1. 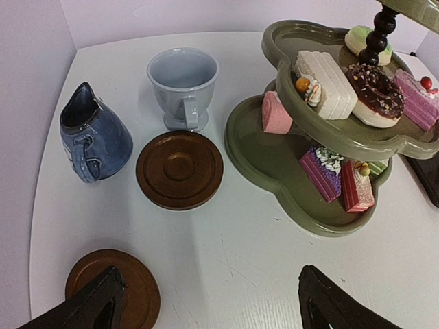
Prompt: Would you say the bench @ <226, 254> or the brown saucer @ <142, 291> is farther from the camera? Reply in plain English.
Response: The bench is farther.

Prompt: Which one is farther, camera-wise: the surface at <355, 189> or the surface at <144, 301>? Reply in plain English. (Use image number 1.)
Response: My answer is the surface at <355, 189>.

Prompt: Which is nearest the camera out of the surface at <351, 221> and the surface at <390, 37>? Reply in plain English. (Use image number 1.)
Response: The surface at <351, 221>, by the look of it.

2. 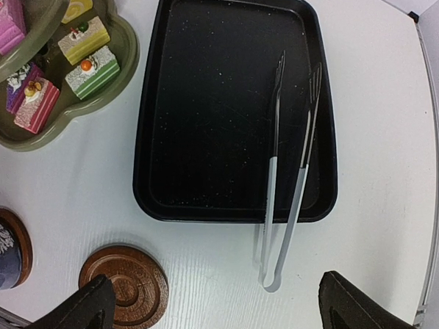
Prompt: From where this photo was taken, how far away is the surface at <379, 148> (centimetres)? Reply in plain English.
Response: 33.5 cm, roughly.

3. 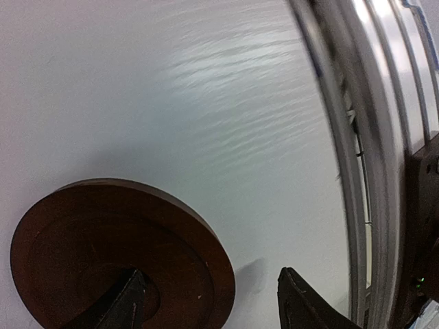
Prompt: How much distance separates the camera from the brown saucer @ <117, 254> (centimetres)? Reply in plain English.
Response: I'd estimate 8.3 cm.

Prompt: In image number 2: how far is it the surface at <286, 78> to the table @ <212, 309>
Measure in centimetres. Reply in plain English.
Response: Around 31.6 cm, point to point.

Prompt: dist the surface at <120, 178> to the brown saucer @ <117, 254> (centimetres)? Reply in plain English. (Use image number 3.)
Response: Roughly 3.1 cm.

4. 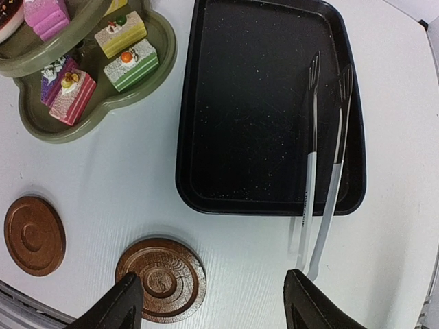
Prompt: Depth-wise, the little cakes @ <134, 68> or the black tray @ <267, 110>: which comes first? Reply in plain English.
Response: The little cakes sits closer.

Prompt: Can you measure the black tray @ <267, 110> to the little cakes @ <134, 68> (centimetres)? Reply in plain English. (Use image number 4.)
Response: It's about 17.3 cm.

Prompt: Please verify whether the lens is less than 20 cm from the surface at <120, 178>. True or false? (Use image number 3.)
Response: true

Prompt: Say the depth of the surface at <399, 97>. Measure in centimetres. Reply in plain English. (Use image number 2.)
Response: Maybe 35.9 cm.

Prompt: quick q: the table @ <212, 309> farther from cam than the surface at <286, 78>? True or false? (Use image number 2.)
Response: false

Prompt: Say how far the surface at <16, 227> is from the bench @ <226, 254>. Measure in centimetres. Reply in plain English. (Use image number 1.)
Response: Around 26.2 cm.

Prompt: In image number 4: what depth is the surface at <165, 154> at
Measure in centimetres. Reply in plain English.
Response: Its depth is about 27.6 cm.

